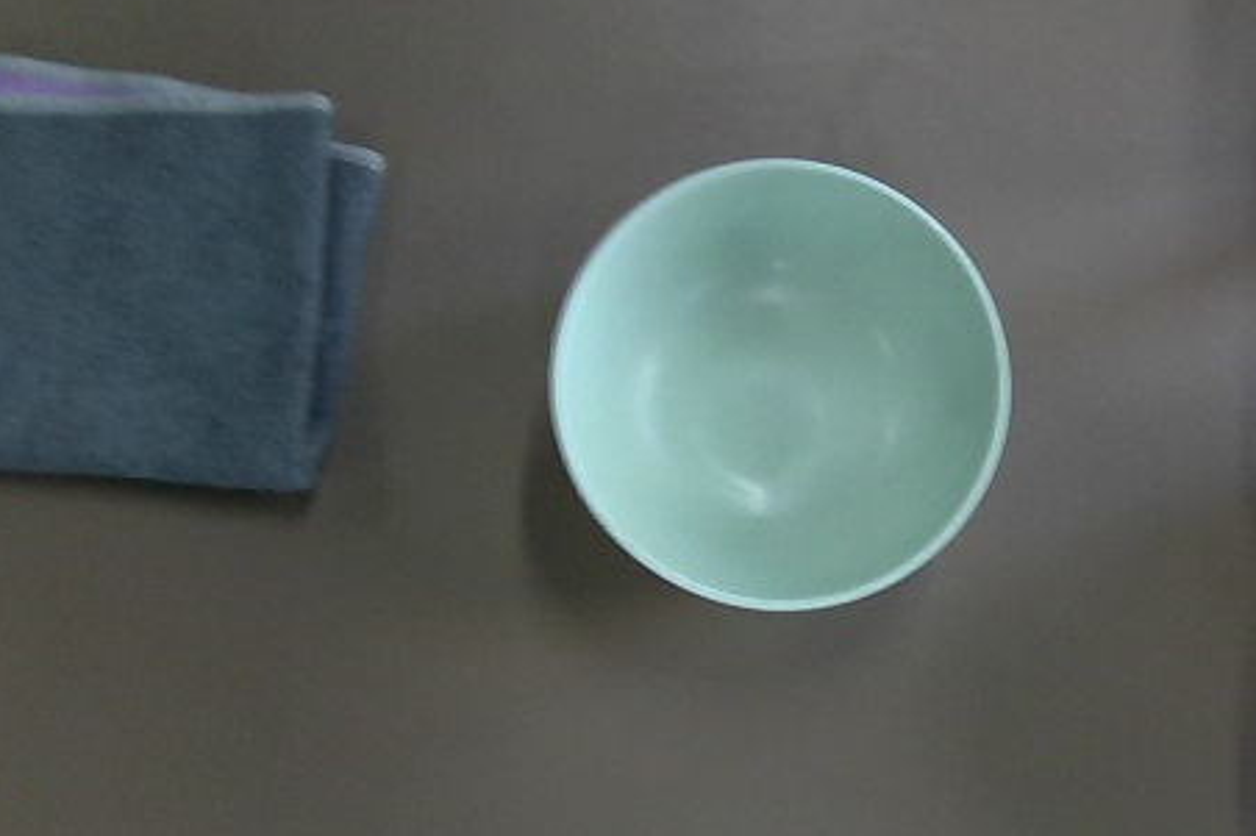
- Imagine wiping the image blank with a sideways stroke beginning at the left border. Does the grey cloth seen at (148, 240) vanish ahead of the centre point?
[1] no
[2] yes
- [2]
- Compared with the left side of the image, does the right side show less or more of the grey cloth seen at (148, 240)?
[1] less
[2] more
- [1]
